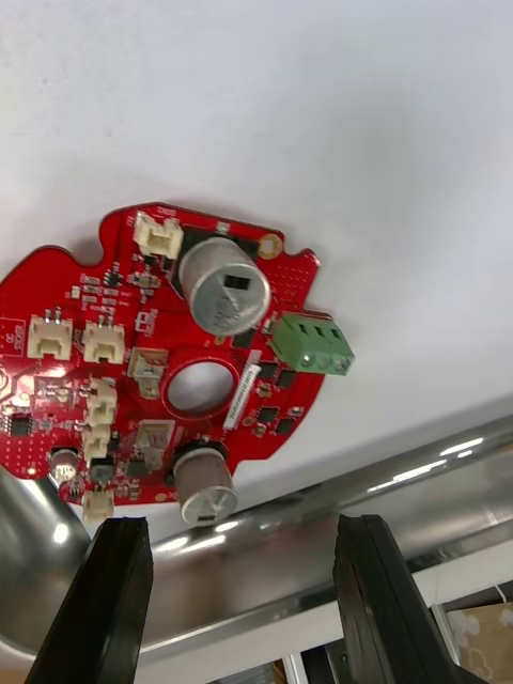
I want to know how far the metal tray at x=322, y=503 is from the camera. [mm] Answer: about 146mm
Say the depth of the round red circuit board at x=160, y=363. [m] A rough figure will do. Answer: about 0.10m
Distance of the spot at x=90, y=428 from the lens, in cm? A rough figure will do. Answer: about 10cm
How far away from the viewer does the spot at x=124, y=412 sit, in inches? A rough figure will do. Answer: about 4in
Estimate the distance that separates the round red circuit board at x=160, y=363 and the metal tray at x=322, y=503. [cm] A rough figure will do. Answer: about 8cm
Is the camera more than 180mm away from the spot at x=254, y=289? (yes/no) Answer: no
